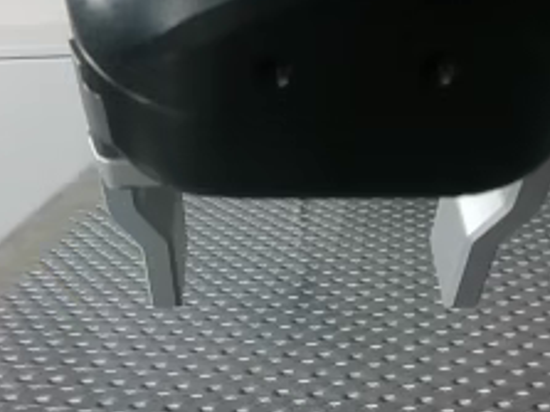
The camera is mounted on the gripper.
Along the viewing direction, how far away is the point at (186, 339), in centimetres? Roughly 48.3 cm
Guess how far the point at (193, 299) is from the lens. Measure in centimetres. Roughly 53.1 cm
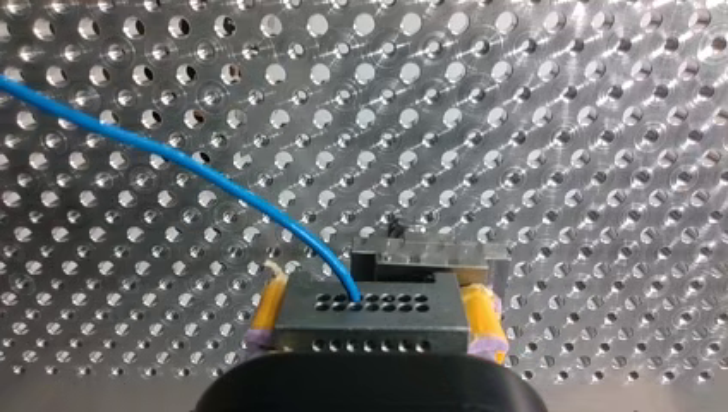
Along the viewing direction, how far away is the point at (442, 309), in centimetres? Roughly 11.2 cm
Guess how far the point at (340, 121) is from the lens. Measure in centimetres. Roughly 23.8 cm
